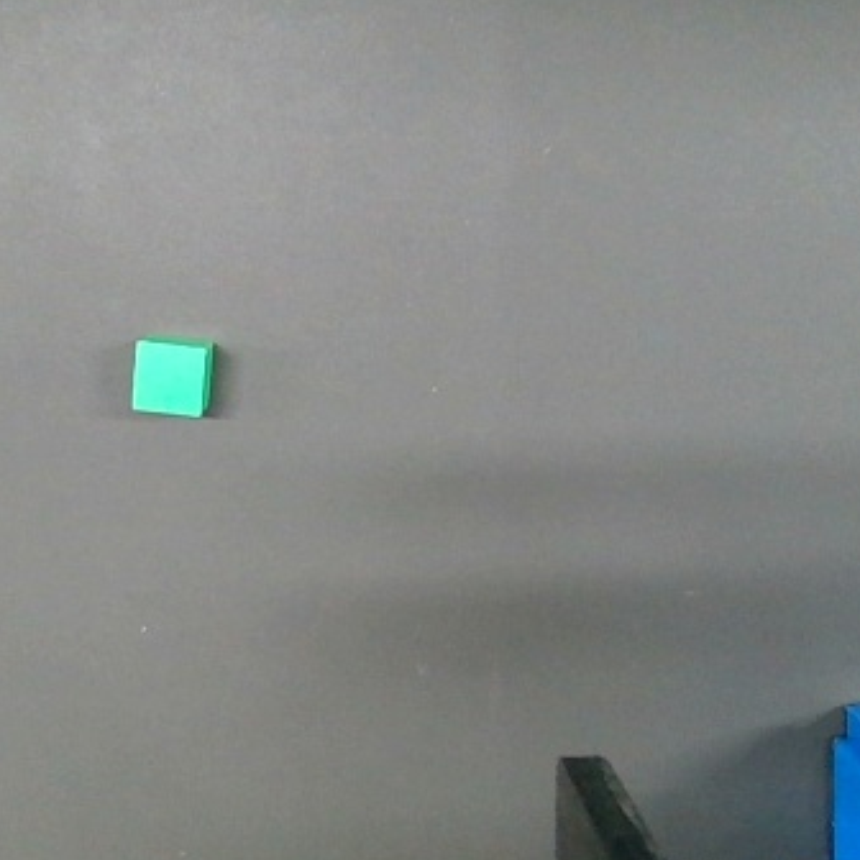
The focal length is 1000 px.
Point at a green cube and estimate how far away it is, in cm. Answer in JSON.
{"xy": [175, 364], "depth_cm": 51.6}
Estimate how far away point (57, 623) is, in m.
0.563
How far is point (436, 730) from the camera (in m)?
0.576
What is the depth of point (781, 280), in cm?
52.5
